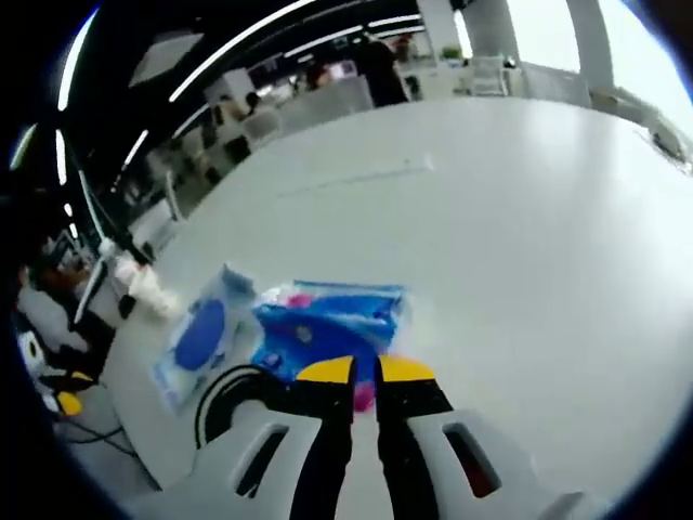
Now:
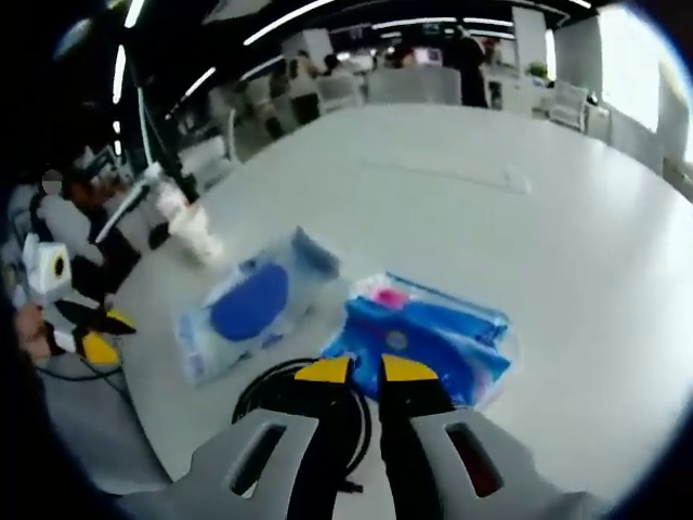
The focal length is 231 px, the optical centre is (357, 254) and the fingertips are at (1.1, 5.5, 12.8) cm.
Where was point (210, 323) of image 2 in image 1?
[175, 362]
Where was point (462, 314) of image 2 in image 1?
[360, 297]
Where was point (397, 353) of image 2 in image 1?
[308, 346]
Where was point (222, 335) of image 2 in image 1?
[185, 368]
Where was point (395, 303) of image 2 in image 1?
[303, 304]
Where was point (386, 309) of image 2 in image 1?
[286, 309]
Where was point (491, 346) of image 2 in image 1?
[385, 318]
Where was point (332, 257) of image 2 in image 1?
[248, 280]
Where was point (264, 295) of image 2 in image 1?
[209, 326]
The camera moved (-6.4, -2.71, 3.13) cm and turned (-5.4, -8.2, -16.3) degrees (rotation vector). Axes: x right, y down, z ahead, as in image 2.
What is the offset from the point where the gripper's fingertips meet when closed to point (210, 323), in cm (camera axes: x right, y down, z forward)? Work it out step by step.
Match in image 1: (175, 362)
Lens distortion: too large to triangulate
Estimated depth ≈ 21.7 cm
Right of the camera ≈ -16.9 cm
Down from the camera ≈ 7.9 cm
Offset = (right, down, depth) - fingertips = (-16.9, 7.9, 21.7) - (1.1, 5.5, 12.8) = (-18.0, 2.4, 8.9) cm
Between the fingers? no
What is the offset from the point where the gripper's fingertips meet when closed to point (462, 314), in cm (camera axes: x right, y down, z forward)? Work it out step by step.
Match in image 1: (360, 297)
Lens distortion: too large to triangulate
Estimated depth ≈ 17.2 cm
Right of the camera ≈ 8.7 cm
Down from the camera ≈ 5.0 cm
Offset = (right, down, depth) - fingertips = (8.7, 5.0, 17.2) - (1.1, 5.5, 12.8) = (7.6, -0.5, 4.4) cm
Between the fingers? no
